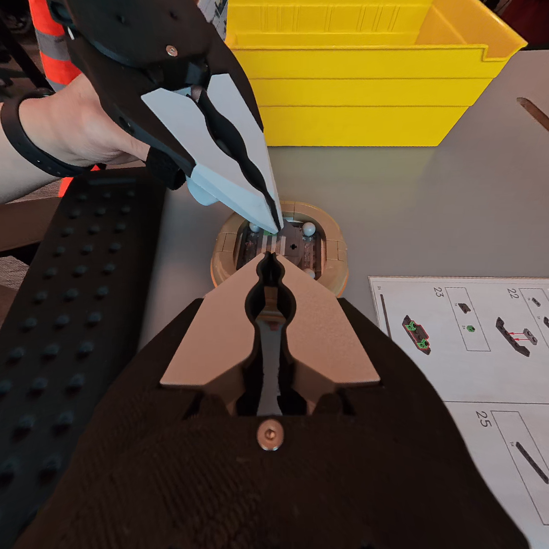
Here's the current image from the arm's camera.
what is distance of point x=487, y=61 to the camera
A rough figure will do. Answer: Looks like 8 inches.
what is distance of point x=438, y=348 to the camera
A rough figure will do. Answer: Looks like 7 inches.
what is distance of point x=6, y=512 to the camera
A rough figure will do. Answer: Looks like 5 inches.
what is distance of point x=265, y=148 to the camera
A rough figure will do. Answer: Looks like 6 inches.
